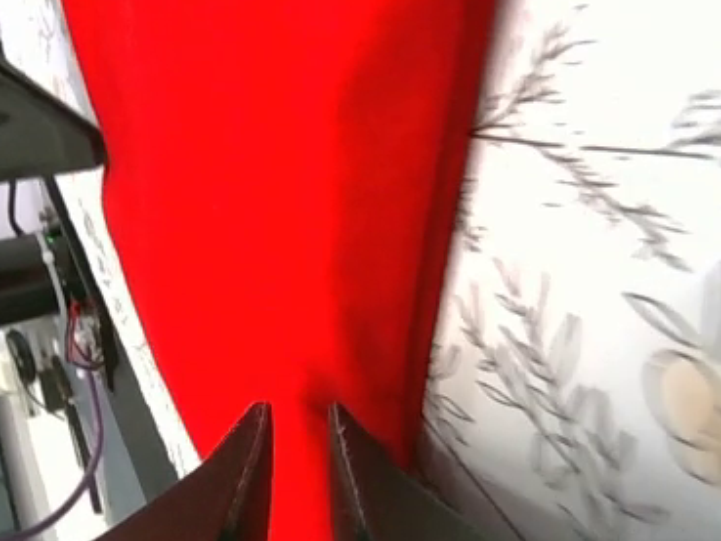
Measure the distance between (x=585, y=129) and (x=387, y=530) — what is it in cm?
4.8

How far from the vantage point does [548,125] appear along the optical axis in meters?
0.088

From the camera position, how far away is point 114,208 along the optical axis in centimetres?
29.7

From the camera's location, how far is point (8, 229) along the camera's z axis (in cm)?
82.2

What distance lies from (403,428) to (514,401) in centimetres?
3.2

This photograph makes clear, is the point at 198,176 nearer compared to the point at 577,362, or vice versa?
the point at 577,362

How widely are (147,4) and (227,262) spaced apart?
0.226 ft

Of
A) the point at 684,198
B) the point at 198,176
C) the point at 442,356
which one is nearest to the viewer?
the point at 684,198

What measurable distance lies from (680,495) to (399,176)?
5.5 centimetres

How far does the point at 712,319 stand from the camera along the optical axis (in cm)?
7.4

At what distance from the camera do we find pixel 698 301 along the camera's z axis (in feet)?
0.245

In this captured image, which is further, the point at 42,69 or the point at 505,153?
the point at 42,69

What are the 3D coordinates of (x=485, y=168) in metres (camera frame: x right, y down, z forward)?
(0.016, -0.013, 0.100)

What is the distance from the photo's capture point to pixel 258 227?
15.9cm

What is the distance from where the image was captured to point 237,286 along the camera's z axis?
180 mm

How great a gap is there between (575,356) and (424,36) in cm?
4.3

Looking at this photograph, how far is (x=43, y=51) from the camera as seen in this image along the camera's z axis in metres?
0.433

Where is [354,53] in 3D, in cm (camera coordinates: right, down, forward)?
(-0.1, -2.9, 10.6)

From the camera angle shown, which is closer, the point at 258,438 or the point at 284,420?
the point at 258,438

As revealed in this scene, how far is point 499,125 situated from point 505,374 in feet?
0.108

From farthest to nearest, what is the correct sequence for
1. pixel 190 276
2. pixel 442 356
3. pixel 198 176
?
pixel 190 276, pixel 198 176, pixel 442 356

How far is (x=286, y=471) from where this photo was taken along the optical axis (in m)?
0.164

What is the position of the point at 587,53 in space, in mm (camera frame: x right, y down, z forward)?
(23, -22, 81)
